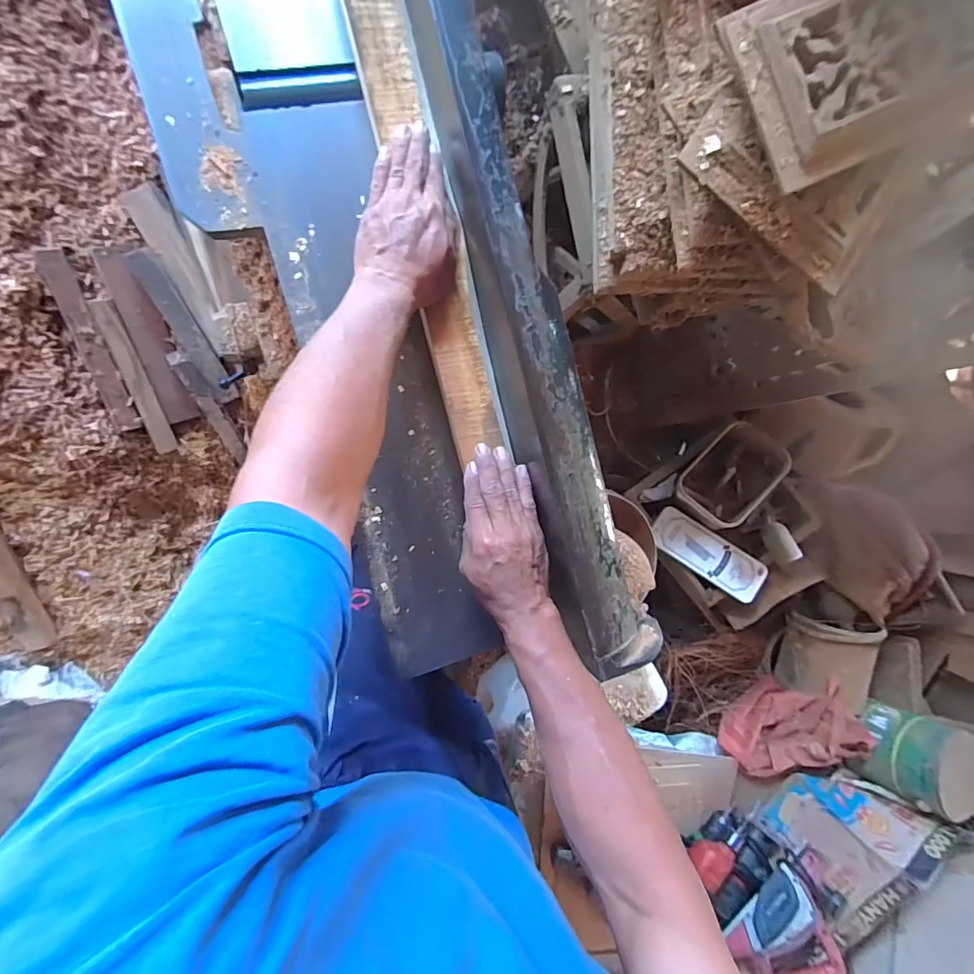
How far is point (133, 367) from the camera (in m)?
0.859
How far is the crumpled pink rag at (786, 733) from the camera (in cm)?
107.0
